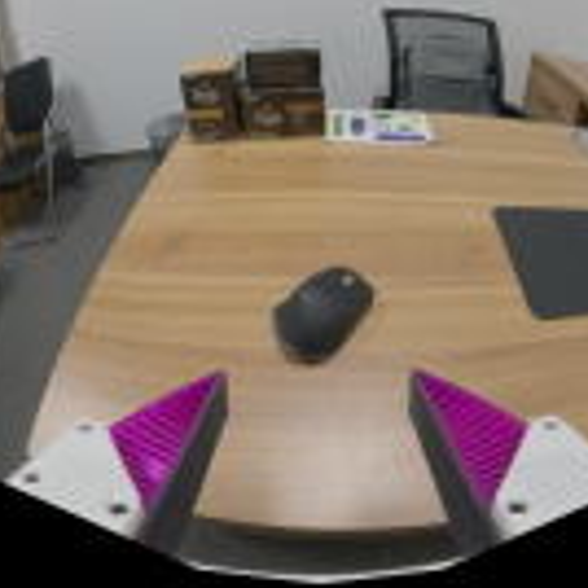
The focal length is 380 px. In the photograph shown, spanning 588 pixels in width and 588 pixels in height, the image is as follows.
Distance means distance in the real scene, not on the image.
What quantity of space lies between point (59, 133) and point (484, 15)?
7.674 ft

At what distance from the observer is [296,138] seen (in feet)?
2.181

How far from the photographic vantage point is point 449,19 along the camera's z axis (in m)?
0.961

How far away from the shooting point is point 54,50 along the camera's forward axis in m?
1.545

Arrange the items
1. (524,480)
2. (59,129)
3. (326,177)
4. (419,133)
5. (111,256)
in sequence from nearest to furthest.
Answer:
(524,480) < (111,256) < (326,177) < (419,133) < (59,129)

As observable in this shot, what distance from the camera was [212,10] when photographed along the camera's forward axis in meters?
1.429

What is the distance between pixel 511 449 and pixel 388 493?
0.232 m

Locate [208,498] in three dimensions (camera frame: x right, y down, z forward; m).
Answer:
(-0.076, 0.181, 0.296)

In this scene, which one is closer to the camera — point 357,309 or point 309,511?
point 309,511

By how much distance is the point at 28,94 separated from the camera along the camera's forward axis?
4.648 feet

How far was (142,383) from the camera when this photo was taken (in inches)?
14.65

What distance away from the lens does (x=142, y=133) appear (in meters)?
1.975

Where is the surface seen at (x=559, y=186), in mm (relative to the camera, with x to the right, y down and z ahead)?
(459, -170, 530)

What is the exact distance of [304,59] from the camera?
0.556 meters

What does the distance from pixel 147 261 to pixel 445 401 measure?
443mm

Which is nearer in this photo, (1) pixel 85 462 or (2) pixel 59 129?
(1) pixel 85 462

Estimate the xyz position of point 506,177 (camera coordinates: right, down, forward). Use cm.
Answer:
(35.7, -18.6, 55.3)

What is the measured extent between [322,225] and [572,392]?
376 mm

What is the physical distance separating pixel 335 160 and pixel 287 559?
3.091 feet

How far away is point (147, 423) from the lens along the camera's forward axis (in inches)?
4.67

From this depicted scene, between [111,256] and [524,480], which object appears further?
[111,256]

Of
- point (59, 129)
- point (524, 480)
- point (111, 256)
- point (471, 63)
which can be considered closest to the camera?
point (524, 480)

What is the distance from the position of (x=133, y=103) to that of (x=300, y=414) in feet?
6.834
